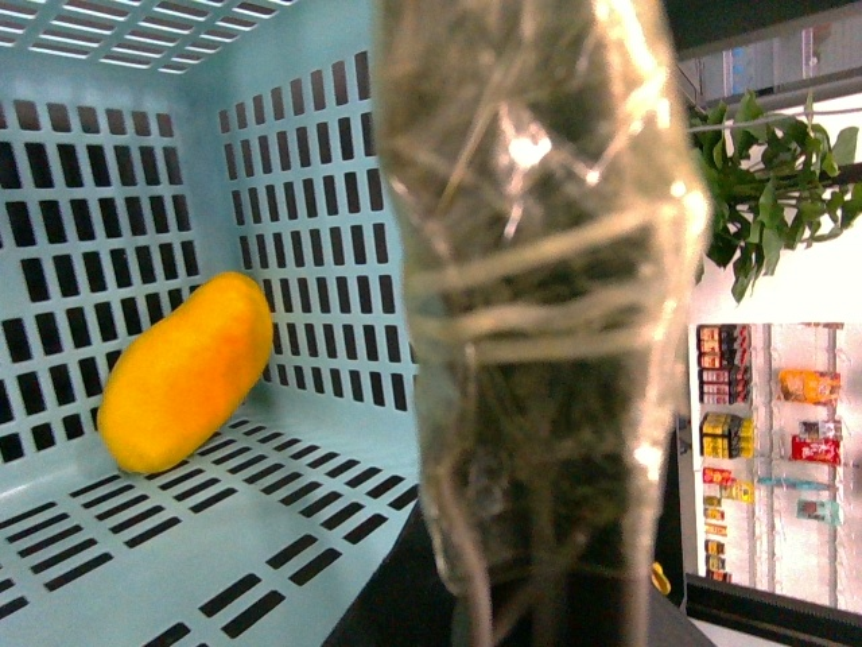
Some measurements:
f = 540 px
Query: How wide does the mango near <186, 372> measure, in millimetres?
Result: 66 millimetres
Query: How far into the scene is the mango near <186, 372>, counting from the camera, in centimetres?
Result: 28.1 centimetres
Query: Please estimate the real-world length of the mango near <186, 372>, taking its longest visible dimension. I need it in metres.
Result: 0.109 metres
